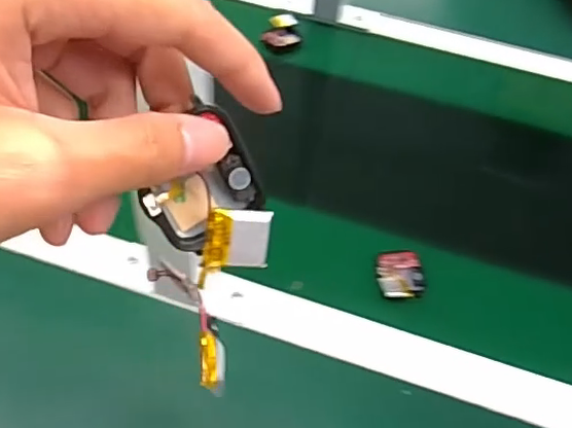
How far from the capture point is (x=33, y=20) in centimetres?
14.1

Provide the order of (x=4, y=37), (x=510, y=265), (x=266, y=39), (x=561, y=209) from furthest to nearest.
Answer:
(x=510, y=265) > (x=561, y=209) > (x=266, y=39) > (x=4, y=37)

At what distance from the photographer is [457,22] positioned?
39.48 inches

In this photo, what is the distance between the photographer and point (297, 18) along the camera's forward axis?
2.380ft

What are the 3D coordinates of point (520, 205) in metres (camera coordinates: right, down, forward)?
(0.462, -0.017, 1.181)

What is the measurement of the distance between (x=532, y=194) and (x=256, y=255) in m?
1.065

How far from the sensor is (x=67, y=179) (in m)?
0.145

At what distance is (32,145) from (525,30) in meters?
0.936

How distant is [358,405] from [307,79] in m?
0.453

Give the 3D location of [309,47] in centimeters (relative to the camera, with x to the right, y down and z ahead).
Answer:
(2.9, -20.6, 74.2)

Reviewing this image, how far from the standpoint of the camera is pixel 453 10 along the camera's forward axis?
3.278 ft

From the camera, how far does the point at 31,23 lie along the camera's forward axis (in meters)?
0.141

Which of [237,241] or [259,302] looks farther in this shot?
[259,302]

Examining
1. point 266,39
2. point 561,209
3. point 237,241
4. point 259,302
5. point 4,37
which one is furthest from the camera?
point 561,209

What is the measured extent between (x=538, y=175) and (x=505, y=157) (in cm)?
7.8

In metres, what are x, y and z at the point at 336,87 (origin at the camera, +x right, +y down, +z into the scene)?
(0.073, -0.182, 0.863)

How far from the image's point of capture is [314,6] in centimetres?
73.3

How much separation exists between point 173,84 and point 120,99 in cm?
1.8

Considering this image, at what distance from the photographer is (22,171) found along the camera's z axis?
0.451 feet

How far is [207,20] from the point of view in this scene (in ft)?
0.550

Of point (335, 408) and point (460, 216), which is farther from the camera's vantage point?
point (460, 216)

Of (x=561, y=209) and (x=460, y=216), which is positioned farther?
(x=460, y=216)

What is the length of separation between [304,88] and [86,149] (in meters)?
0.722
